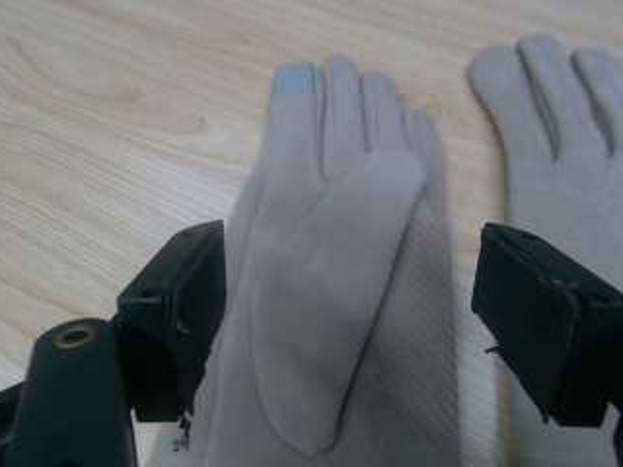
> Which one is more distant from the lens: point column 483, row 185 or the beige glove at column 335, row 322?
point column 483, row 185
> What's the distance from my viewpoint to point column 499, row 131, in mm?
184 mm
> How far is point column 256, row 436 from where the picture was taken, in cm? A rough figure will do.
11 cm
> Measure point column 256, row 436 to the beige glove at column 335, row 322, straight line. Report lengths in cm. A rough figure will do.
4 cm
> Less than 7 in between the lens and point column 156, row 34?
no
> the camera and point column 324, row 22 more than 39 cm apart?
no
